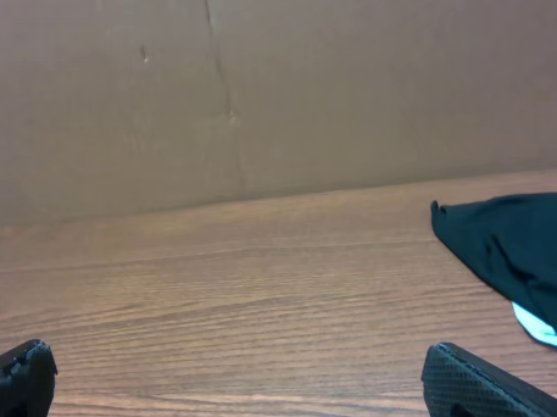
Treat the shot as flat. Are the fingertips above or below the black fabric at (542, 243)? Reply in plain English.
The fingertips appear below the black fabric at (542, 243) in the shot.
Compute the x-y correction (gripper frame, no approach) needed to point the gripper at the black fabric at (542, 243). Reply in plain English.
The in-plane displacement from the gripper axis to the black fabric at (542, 243) amounts to 29.7cm right and 11.0cm down.
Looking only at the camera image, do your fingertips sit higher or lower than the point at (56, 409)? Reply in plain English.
The fingertips are higher in the camera image.
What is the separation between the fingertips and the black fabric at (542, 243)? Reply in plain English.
Straight-line range from the fingertips to the black fabric at (542, 243): 41.5cm.
